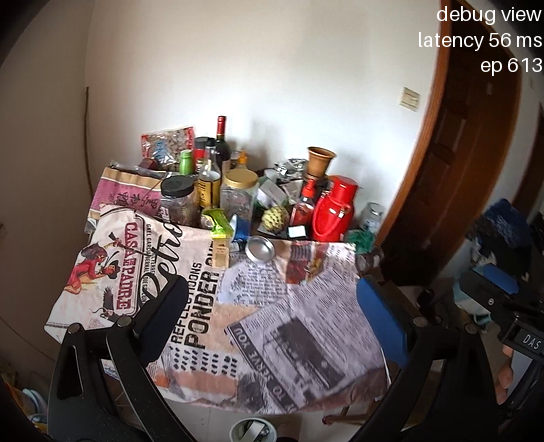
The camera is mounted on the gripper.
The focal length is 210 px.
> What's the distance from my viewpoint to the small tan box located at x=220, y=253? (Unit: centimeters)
It's 48.4 cm away.
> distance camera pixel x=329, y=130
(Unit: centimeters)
Close to 73.4 cm.
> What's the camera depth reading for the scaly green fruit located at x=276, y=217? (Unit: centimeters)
Maybe 58.9 cm.
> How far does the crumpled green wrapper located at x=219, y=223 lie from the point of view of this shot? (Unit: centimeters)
52.1 cm, roughly.
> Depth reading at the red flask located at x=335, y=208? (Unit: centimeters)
51.9 cm.
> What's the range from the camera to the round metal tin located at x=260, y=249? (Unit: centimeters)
The round metal tin located at x=260, y=249 sits about 53.2 cm away.
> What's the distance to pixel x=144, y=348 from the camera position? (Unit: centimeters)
Its depth is about 5.8 cm.
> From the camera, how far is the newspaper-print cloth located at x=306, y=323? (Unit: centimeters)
Around 39.6 cm.
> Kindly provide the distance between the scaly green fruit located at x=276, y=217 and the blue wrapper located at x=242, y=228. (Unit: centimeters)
11.0 cm or so.
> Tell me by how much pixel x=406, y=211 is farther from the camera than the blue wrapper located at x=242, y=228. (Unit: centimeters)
Looks like 115.0 cm.
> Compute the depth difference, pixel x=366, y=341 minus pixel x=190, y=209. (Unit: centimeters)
Looks like -18.3 cm.
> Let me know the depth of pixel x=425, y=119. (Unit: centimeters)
Depth: 64.6 cm.
